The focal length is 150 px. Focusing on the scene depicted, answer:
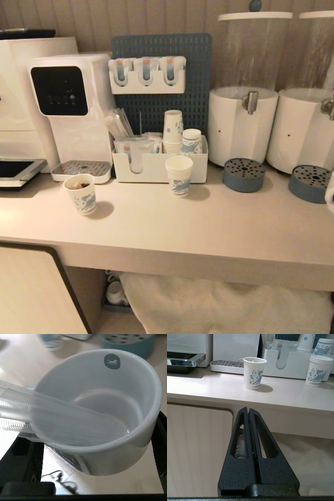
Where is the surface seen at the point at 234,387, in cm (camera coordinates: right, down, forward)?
(-5.6, -10.1, 50.9)

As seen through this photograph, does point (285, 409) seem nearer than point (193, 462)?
Yes

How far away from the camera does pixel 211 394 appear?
0.44 m

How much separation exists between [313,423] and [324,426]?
3.7 centimetres

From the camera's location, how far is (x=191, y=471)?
0.61 metres

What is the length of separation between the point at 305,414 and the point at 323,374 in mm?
220

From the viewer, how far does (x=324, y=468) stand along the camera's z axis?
0.74 metres

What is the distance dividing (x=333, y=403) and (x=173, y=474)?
672mm

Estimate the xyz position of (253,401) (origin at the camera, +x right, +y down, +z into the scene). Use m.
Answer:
(0.007, -0.046, 0.439)

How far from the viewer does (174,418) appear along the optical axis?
46.4cm

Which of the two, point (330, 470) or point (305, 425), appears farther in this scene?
point (330, 470)

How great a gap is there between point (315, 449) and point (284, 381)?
1.171 feet

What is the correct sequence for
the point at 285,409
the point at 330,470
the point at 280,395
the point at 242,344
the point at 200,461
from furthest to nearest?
the point at 330,470
the point at 242,344
the point at 200,461
the point at 280,395
the point at 285,409

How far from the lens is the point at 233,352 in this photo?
0.66 m

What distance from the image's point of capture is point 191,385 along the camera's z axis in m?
0.48

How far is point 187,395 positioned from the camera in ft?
1.40

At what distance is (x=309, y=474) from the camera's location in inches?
29.86

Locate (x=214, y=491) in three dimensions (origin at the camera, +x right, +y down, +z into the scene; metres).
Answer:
(-0.168, 0.345, 0.690)

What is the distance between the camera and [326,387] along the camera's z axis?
0.62 meters

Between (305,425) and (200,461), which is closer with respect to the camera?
(305,425)

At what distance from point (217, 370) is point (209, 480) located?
0.47 m

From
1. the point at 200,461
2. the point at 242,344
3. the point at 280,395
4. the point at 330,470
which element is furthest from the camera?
the point at 330,470

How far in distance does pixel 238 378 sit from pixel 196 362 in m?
0.16
